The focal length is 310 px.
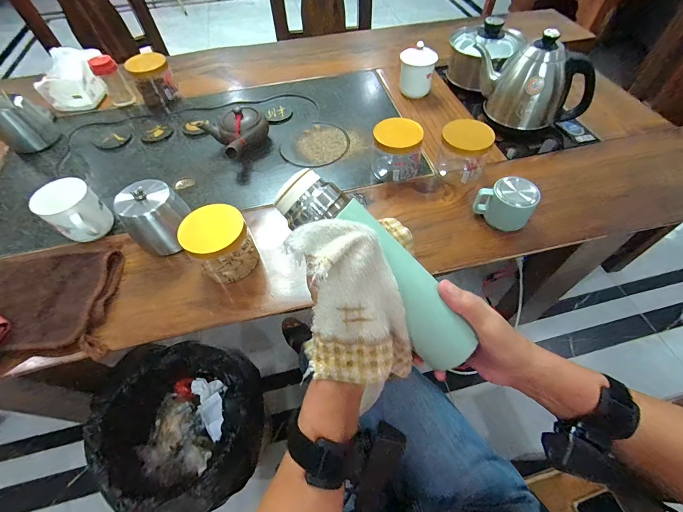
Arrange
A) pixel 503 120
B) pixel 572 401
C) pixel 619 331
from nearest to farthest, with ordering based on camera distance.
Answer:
pixel 572 401
pixel 503 120
pixel 619 331

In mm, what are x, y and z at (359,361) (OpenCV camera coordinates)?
(16, 88, 266)

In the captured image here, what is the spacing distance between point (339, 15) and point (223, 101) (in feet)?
2.836

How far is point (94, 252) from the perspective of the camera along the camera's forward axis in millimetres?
482

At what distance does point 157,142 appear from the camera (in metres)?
0.661

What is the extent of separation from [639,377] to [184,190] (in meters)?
1.663

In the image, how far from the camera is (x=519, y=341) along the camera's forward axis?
0.980 ft

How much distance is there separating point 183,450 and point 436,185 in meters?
0.800

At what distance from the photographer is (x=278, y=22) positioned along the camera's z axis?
1.299 metres

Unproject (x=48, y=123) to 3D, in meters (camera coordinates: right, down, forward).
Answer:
(-0.597, -0.270, 0.663)

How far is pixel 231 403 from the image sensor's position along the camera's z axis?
2.234 ft

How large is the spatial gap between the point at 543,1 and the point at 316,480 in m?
2.560

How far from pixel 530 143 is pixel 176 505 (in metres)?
0.977

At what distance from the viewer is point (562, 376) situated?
292 mm

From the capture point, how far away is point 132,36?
131.7cm

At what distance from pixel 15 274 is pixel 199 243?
277mm

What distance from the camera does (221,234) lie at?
0.417m

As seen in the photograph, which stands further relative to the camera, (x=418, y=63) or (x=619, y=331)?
(x=619, y=331)

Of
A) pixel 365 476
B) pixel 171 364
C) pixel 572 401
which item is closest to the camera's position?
pixel 572 401

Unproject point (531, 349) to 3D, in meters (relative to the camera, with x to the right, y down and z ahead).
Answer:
(0.184, 0.090, 0.299)

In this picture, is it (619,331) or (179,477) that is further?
(619,331)

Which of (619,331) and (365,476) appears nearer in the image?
(365,476)

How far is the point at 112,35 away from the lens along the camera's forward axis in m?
1.266
